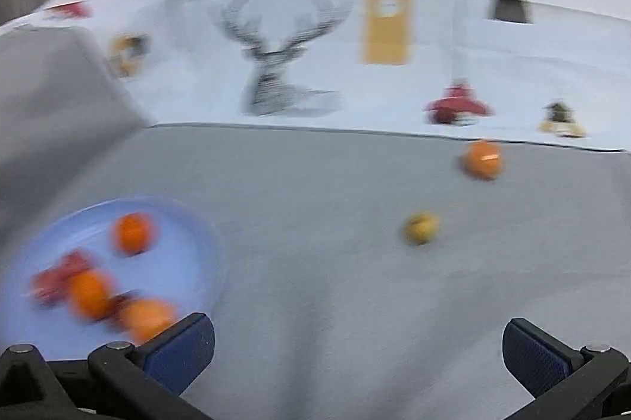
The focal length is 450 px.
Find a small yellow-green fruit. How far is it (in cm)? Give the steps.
Pixel: (421, 228)
Opposite edges: (403, 229), (439, 229)
Size in pixels = 439 - 403 = 36 px
True size ≈ 3.1 cm
Depth = focal length · true size / size in pixels = 450 · 3.1 / 36 = 38.8 cm
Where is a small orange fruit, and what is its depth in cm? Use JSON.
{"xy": [481, 159], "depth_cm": 44.0}
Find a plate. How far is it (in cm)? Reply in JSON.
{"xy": [196, 234], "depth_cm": 35.3}
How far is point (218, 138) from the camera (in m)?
0.51
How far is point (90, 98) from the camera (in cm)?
43.9
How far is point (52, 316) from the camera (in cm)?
29.0
